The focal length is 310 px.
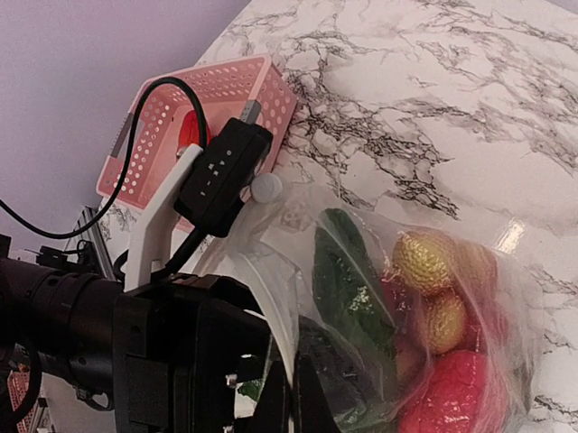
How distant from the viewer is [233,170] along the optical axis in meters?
0.128

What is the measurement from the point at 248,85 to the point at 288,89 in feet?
0.203

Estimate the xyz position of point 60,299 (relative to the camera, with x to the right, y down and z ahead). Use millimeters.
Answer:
(-99, 38, 112)

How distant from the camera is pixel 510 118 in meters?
0.231

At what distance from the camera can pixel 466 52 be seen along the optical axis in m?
0.272

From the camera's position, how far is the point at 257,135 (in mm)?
130

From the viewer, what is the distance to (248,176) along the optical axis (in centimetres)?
13.9

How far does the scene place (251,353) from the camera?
104 mm

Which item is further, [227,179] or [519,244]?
[519,244]

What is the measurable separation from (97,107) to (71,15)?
206 millimetres

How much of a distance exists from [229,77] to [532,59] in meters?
0.368

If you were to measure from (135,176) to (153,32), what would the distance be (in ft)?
1.032

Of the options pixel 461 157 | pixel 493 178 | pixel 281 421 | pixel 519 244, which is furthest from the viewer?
pixel 461 157

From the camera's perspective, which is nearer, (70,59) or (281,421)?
(281,421)

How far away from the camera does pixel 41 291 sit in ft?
0.367

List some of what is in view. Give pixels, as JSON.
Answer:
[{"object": "zip-top bag", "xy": [298, 212]}]

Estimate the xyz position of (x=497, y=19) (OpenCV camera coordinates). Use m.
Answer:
(0.256, -0.232, 0.257)

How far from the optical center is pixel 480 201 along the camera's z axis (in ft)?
0.763
